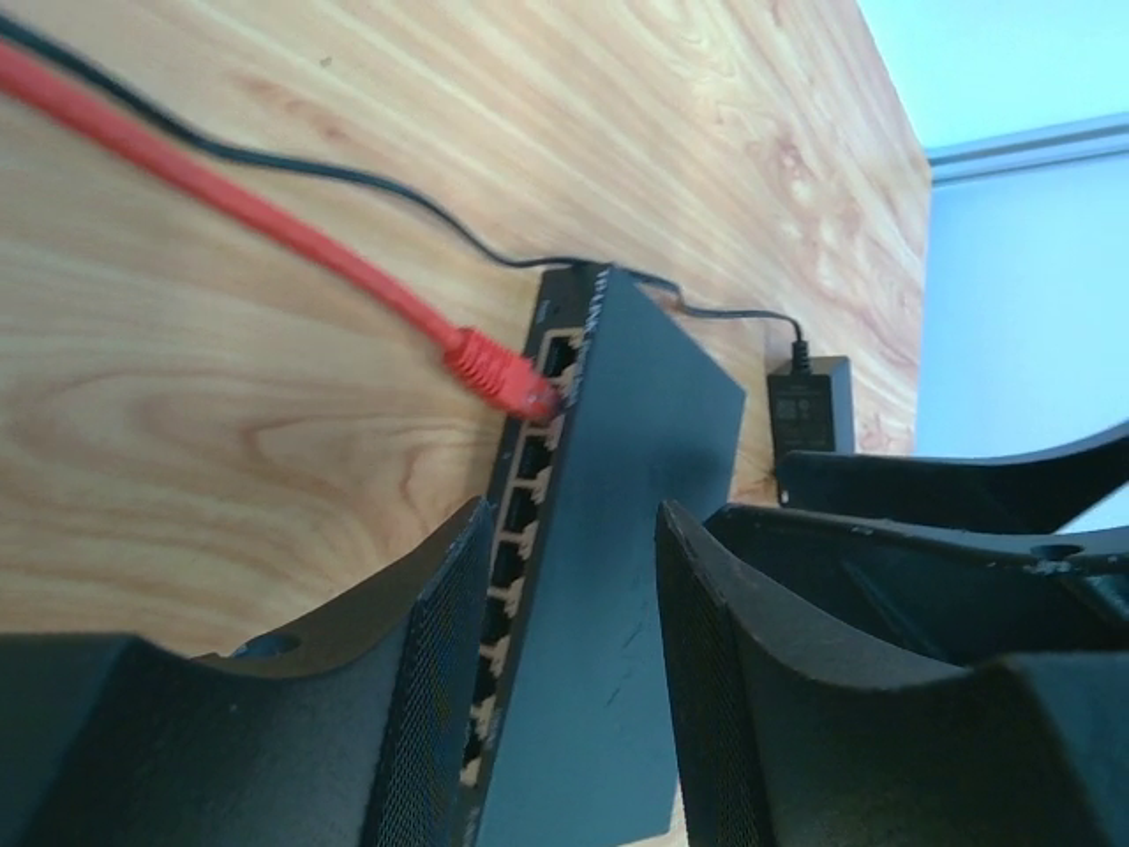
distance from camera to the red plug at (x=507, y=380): 6.7 inches
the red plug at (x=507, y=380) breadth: 0.5 inches
